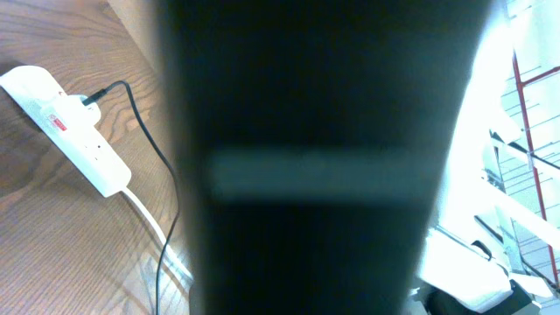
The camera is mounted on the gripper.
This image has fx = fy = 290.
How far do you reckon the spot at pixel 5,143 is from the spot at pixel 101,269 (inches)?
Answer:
about 7.6in
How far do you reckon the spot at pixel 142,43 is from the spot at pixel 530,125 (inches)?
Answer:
about 130.6in
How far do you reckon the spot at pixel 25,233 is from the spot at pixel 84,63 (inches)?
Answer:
about 13.6in
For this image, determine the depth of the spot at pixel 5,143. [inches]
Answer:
about 13.2in
